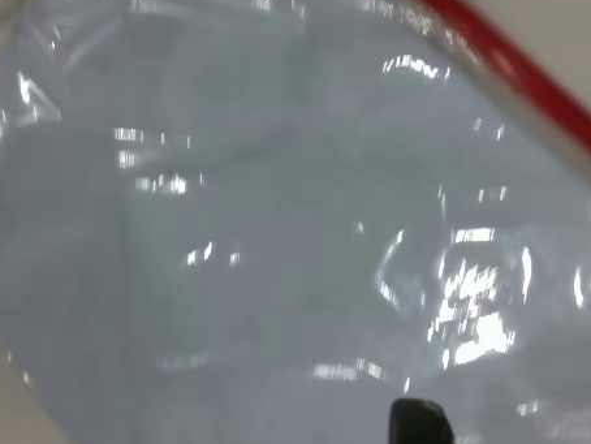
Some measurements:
The 3D distance between pixel (x=393, y=304) and pixel (x=162, y=67) comes to 147 mm.
The 3D distance between pixel (x=371, y=277) and pixel (x=108, y=35) comes to 165 mm.
The 3D distance between pixel (x=438, y=70) and pixel (x=165, y=414) comes to 179 mm.
Looking through the camera, pixel (x=182, y=220) is about 338 mm away.
Pixel (x=393, y=304) lies at roughly 311 mm from the camera.
